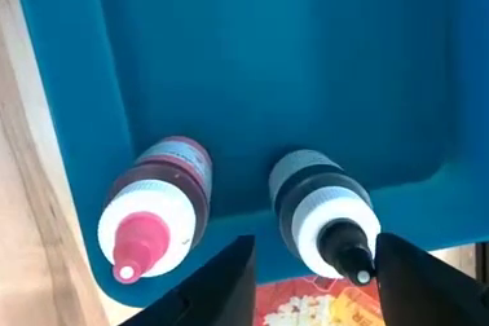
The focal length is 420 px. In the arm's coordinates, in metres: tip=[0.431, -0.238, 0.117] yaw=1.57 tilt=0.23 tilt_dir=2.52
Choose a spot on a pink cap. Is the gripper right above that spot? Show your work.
Pink cap: pixel (148, 220)
Where the gripper would land: (303, 227)
Offset right in the image ≈ -0.048 m
Offset up in the image ≈ 0.006 m
Image right, in the arm's axes = (cos(yaw), sin(yaw)) = (cos(1.57), sin(1.57)) = (0.001, 1.000)
Image up, in the arm's axes = (-sin(yaw), cos(yaw)) = (-1.000, 0.001)
Move = offset right × image right + offset up × image up = -0.048 × (0.001, 1.000) + 0.006 × (-1.000, 0.001) = (-0.006, -0.048) m
Target = tip + move = (0.431, -0.238) + (-0.006, -0.048) = (0.425, -0.286) m
Length of the move = √((-0.006)² + (-0.048)²) = 0.048 m
Lined up (within 0.02 m)? 0.048 ≥ 0.02, so no
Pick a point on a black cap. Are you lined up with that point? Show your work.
Black cap: pixel (347, 249)
Where the gripper would land: (303, 227)
Offset right in the image ≈ 0.011 m
Offset up in the image ≈ -0.003 m
Image right, in the arm's axes = (cos(yaw), sin(yaw)) = (cos(1.57), sin(1.57)) = (0.001, 1.000)
Image up, in the arm's axes = (-sin(yaw), cos(yaw)) = (-1.000, 0.001)
Move = offset right × image right + offset up × image up = 0.011 × (0.001, 1.000) + (-0.003) × (-1.000, 0.001) = (0.003, 0.011) m
Target = tip + move = (0.431, -0.238) + (0.003, 0.011) = (0.434, -0.227) m
Length of the move = √(0.003² + 0.011²) = 0.011 m
Lined up (within 0.02 m)? 0.011 < 0.02, so yes
